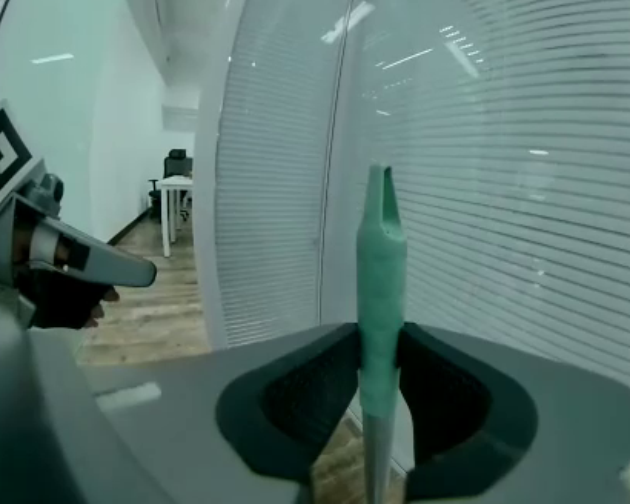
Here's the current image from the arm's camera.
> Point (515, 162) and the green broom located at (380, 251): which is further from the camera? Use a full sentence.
For point (515, 162) versus the green broom located at (380, 251), the deeper object is point (515, 162).
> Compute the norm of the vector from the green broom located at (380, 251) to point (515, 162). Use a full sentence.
The green broom located at (380, 251) and point (515, 162) sit about 15 inches from each other.
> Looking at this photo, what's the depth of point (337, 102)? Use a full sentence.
Point (337, 102) is at a depth of 30 inches.
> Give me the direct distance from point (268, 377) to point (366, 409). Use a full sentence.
A straight line from point (268, 377) to point (366, 409) would be 3 inches long.
